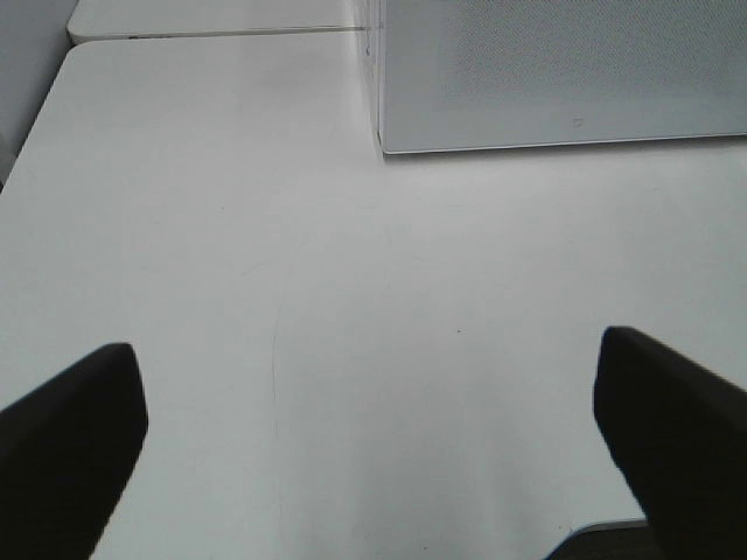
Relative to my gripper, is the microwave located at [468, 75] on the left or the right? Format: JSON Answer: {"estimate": "right"}
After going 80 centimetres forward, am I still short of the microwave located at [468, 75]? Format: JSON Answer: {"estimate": false}
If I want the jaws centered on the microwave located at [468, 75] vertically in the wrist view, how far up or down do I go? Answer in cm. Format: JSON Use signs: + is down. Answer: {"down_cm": -4.1}
